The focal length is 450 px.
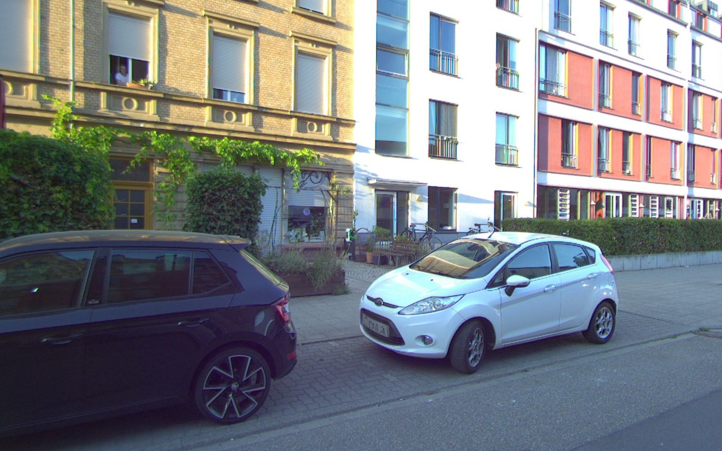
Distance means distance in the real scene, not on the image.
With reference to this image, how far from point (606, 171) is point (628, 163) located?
7.72ft

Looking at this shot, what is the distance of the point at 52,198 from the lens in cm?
677

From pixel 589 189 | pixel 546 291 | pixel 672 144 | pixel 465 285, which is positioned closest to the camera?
pixel 465 285

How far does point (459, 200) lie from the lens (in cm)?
1979

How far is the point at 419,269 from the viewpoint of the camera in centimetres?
567

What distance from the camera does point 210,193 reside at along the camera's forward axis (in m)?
7.91

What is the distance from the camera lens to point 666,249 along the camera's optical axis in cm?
1570

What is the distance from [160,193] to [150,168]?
30.6 inches

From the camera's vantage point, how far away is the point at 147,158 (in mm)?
14000

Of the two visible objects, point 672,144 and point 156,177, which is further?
point 672,144

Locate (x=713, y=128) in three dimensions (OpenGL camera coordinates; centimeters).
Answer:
(2551, 672, -3182)

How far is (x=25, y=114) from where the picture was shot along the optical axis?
12.3 metres

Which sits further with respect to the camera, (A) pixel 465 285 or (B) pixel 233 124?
(B) pixel 233 124

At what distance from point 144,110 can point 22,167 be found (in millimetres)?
7642

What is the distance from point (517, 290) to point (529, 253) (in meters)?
1.00

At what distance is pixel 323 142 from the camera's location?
53.8ft

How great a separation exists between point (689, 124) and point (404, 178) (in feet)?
80.5

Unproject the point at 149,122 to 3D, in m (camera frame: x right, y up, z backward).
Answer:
(-6.27, 2.93, -13.59)

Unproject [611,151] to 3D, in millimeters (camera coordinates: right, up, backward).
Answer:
(14446, 4115, -25555)

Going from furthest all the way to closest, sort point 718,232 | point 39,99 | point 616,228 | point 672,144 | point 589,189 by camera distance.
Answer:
point 672,144 → point 589,189 → point 718,232 → point 616,228 → point 39,99

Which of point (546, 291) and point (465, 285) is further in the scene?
point (546, 291)

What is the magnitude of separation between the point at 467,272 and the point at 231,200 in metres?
4.68

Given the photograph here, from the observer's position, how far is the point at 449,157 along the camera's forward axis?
19431 millimetres
